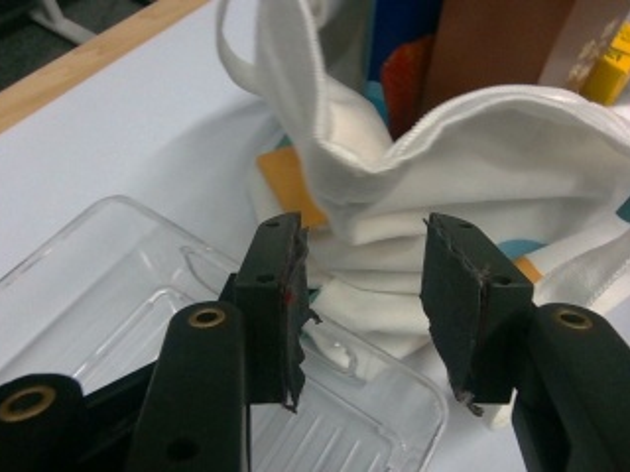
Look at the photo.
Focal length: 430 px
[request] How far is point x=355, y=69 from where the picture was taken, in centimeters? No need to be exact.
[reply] The estimated depth of point x=355, y=69 from the camera is 22 cm.
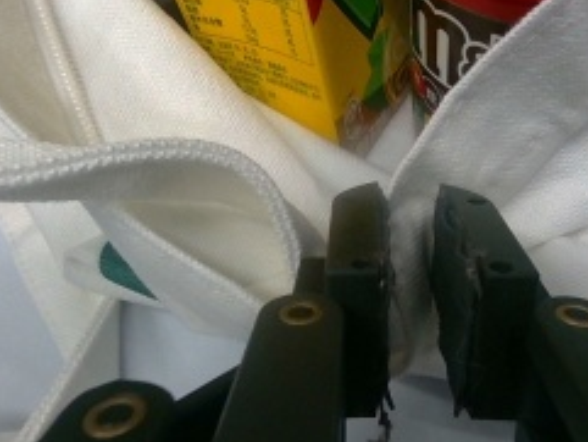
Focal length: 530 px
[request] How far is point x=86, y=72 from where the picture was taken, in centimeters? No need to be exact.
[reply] The estimated depth of point x=86, y=72 from the camera is 13 cm.
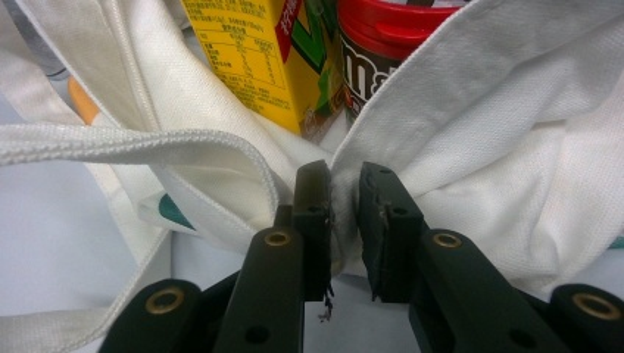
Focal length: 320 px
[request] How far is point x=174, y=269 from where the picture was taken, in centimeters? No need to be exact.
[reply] The estimated depth of point x=174, y=269 from the camera is 14 cm.
